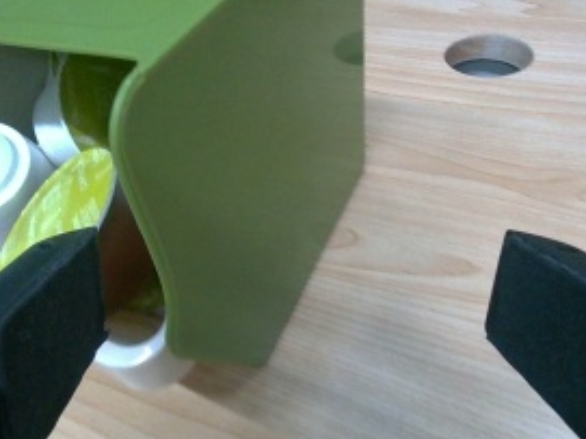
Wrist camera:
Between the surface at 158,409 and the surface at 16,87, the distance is 0.146 m.
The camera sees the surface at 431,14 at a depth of 0.345 m.
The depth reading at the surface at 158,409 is 0.172 m.
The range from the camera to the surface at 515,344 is 0.090 m.
